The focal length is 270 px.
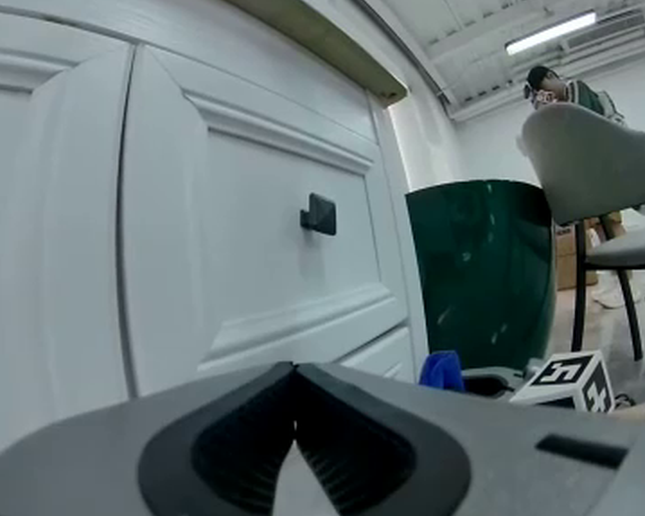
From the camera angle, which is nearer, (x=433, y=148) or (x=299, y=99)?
(x=299, y=99)

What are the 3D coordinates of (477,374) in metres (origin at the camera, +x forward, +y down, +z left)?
(0.323, 0.154, -0.202)

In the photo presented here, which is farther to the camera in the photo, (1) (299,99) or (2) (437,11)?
(2) (437,11)

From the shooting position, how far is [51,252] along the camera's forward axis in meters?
0.083

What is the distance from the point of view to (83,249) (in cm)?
9.4

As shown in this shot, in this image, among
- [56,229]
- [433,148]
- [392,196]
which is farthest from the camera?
[433,148]

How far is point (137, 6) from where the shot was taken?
0.372 ft

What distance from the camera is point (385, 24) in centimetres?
226.2

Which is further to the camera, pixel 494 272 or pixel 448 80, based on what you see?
pixel 448 80

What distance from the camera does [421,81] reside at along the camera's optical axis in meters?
3.244

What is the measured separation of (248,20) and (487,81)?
4.715 m

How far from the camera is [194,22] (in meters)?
0.149

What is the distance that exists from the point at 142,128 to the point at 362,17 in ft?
10.089

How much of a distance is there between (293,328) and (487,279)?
0.783 metres

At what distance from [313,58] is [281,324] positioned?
0.286 meters

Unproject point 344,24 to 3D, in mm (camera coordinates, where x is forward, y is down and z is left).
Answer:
(248, -265, -30)

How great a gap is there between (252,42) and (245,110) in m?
0.088

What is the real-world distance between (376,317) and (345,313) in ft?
0.168

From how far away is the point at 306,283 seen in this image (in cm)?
20.8

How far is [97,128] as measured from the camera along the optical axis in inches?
3.93

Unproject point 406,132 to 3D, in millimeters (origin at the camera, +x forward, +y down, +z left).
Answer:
(2540, -1260, -875)

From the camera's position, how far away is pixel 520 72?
3.027 meters

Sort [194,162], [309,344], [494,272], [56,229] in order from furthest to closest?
[494,272] → [309,344] → [194,162] → [56,229]
